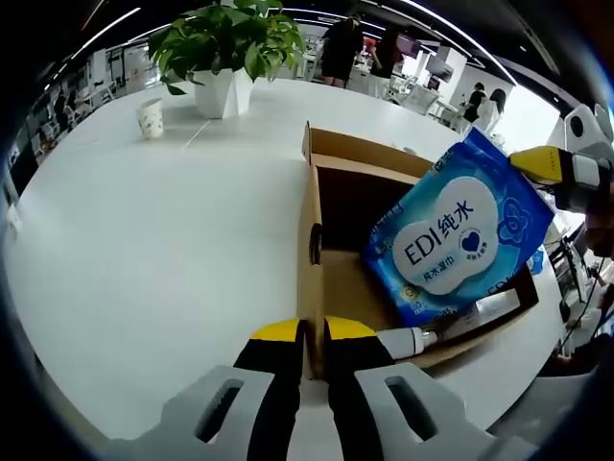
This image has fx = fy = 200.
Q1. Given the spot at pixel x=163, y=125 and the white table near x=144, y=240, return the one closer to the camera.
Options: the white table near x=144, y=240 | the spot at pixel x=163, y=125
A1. the white table near x=144, y=240

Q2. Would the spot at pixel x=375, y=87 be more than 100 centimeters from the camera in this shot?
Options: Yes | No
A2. Yes

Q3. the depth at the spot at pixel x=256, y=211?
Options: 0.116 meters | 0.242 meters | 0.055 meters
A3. 0.242 meters

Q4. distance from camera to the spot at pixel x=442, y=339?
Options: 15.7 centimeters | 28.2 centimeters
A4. 15.7 centimeters

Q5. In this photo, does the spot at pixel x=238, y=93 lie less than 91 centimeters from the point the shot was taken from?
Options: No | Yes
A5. Yes

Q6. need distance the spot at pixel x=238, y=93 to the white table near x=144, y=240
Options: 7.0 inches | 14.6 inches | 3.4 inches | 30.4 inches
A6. 14.6 inches

